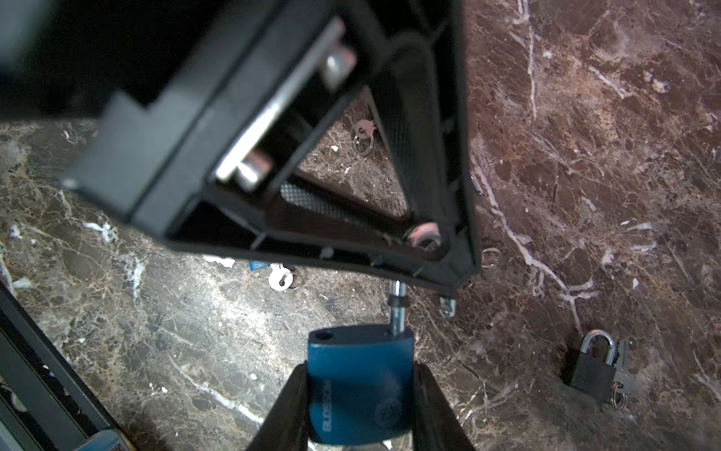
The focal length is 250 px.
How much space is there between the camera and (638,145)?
233mm

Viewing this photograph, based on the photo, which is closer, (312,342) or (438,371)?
(312,342)

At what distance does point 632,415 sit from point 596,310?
8.4 centimetres

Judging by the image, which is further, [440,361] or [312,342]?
[440,361]

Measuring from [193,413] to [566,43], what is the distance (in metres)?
0.453

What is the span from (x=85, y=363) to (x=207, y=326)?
0.332 ft

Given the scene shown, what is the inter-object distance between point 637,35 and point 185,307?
0.477 meters

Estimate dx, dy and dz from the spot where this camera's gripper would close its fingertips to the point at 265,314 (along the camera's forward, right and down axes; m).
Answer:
(0.117, -0.076, 0.012)

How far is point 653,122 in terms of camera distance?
0.235m

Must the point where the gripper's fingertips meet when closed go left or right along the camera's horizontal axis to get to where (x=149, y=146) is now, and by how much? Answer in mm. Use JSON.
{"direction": "left", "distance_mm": 27}

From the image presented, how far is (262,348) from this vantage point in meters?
0.209

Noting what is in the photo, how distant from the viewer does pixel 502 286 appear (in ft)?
0.715

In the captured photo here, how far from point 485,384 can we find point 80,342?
1.103 feet

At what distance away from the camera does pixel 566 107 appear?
9.26 inches

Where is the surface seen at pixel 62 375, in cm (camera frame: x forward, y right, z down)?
(20.4, -23.9, 10.7)

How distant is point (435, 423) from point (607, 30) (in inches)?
14.36

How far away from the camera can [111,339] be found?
207 mm

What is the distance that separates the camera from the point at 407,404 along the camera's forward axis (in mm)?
86

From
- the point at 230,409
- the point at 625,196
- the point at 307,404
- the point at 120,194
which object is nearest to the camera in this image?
the point at 120,194

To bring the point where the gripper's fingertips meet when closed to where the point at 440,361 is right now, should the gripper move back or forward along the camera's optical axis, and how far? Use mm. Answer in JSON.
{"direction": "forward", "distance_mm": 116}

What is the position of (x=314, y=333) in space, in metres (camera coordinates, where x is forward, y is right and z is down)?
(0.089, -0.015, 0.033)

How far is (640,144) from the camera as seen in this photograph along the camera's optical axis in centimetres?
23.3

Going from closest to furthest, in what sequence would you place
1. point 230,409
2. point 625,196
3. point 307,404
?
point 307,404 → point 230,409 → point 625,196

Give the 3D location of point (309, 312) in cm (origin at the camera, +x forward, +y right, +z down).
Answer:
(21.2, -4.0, 6.2)

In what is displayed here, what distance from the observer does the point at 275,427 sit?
63mm

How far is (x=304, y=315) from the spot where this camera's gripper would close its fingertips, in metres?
0.126
